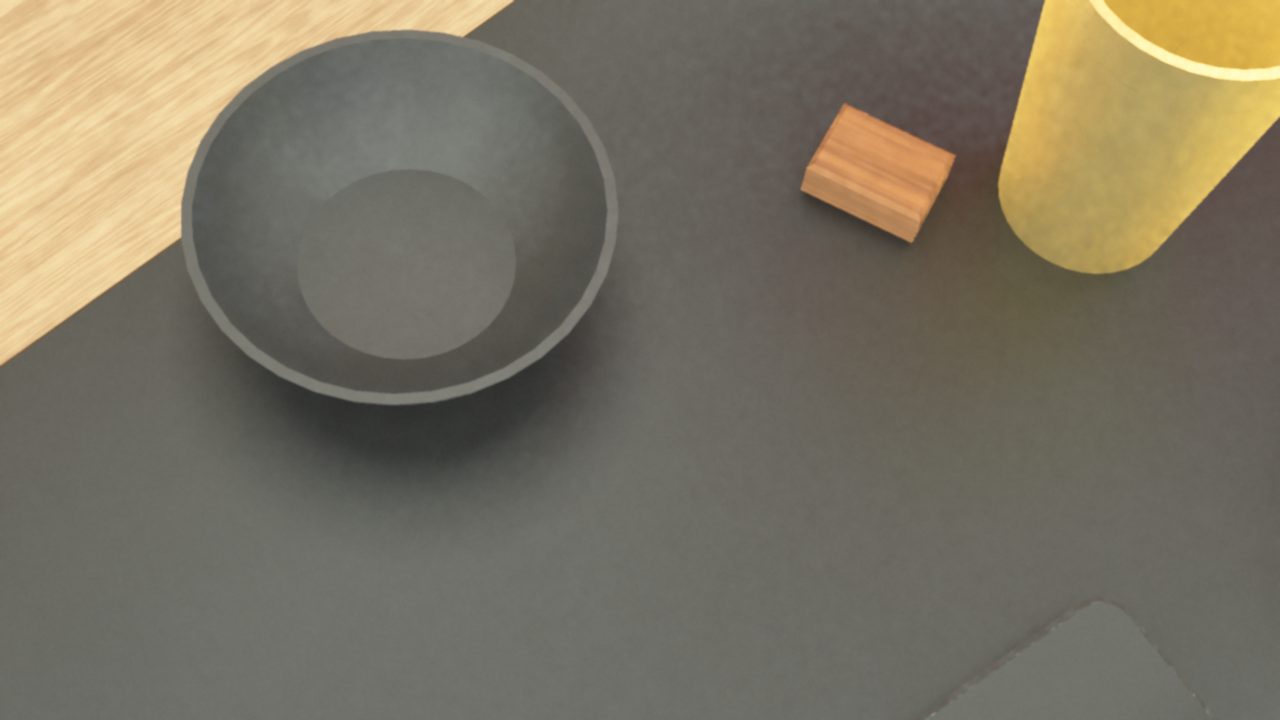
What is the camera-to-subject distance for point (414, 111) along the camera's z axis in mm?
522

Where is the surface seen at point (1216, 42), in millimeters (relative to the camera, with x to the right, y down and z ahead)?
(160, -88, 500)

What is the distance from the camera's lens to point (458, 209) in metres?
0.52

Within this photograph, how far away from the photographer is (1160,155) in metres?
0.46

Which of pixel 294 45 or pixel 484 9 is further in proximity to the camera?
pixel 484 9

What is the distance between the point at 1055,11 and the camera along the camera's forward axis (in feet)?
1.49

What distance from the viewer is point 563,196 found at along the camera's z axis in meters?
0.51

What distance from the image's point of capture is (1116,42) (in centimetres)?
42.9

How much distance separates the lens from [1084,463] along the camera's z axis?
1.647 ft

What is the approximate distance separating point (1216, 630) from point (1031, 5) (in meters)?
0.21

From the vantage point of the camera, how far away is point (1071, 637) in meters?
0.47

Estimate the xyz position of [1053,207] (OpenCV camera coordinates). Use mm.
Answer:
(116, -43, 505)

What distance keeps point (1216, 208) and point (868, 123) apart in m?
0.11

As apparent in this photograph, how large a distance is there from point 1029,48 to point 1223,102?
138 millimetres

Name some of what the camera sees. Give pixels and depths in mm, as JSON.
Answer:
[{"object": "bowl", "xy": [399, 217], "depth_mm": 518}]

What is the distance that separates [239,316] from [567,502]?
0.10m

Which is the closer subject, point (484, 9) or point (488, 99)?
point (488, 99)

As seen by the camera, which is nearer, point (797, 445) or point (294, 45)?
point (797, 445)
